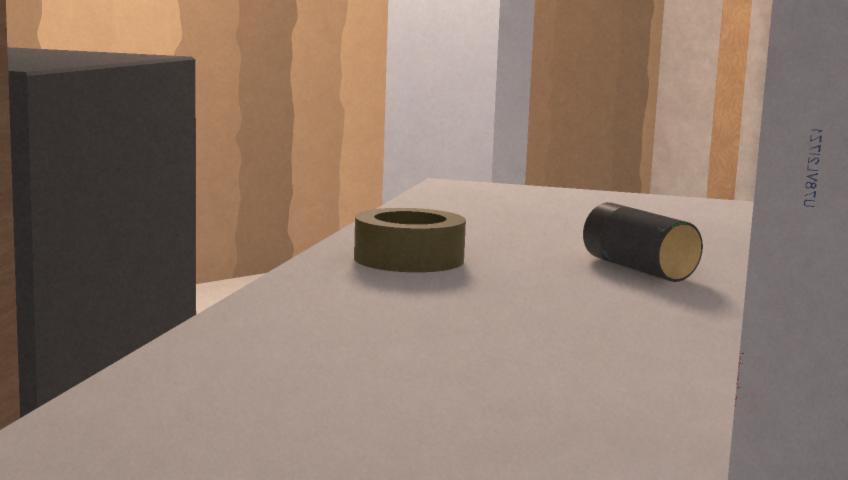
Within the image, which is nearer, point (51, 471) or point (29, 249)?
point (51, 471)

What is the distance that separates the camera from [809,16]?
227 mm

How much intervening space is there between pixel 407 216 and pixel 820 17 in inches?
12.68

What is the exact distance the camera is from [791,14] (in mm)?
228

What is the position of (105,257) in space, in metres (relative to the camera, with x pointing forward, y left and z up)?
(1.476, 0.398, -0.022)

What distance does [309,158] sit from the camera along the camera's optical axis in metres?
3.582

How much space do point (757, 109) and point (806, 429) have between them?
14.323 ft

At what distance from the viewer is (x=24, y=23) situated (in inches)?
114.29

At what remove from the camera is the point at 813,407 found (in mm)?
240

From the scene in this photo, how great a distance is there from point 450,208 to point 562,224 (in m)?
0.068

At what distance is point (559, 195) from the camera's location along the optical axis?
0.713m

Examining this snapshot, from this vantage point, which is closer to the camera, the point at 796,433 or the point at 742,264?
the point at 796,433

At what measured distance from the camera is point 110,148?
146.5 cm

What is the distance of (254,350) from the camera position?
15.10 inches

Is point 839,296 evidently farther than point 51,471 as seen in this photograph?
No

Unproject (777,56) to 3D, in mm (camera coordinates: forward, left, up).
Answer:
(231, -69, 36)

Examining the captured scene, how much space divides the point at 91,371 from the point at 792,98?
4.393 ft
